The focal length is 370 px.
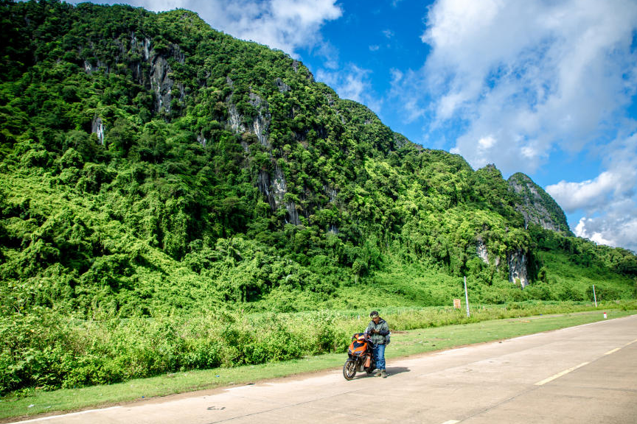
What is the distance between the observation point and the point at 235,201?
224ft

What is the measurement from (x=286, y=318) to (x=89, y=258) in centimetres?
4165

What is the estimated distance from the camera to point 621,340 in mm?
14816

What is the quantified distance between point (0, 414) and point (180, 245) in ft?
171

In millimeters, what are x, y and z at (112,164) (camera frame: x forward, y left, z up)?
(62173, 34830, 8029)

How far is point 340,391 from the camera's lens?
7.70 m

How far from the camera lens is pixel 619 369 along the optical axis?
8544 millimetres

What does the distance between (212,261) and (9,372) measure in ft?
167

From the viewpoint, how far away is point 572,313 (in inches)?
1789

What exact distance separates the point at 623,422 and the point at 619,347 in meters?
10.5

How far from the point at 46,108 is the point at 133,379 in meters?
74.2

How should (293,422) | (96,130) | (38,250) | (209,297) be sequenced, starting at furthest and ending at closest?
(96,130)
(209,297)
(38,250)
(293,422)

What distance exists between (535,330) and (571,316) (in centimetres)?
2174

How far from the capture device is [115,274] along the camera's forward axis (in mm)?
46326

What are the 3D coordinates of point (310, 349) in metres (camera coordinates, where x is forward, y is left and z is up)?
(14.51, 0.33, -5.45)

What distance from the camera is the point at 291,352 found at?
1338 centimetres

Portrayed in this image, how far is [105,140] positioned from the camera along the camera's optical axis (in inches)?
2577

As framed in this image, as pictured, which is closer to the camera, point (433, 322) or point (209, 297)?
point (433, 322)

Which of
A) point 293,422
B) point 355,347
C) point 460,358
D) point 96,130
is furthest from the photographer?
point 96,130

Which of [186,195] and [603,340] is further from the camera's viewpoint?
[186,195]

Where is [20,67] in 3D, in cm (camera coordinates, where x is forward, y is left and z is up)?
(7514, 6083, 2954)

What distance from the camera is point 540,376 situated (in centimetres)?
824

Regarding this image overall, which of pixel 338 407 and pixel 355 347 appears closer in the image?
pixel 338 407
